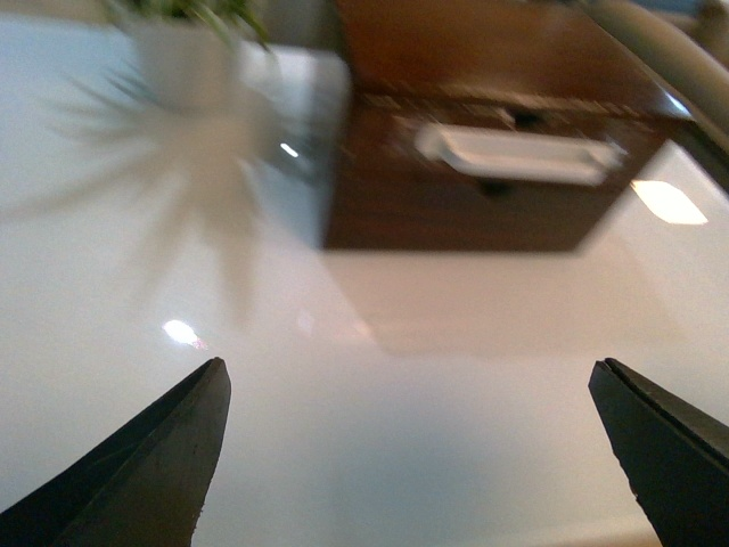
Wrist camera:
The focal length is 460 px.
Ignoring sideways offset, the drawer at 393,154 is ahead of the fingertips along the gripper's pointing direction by thirty-one centimetres.
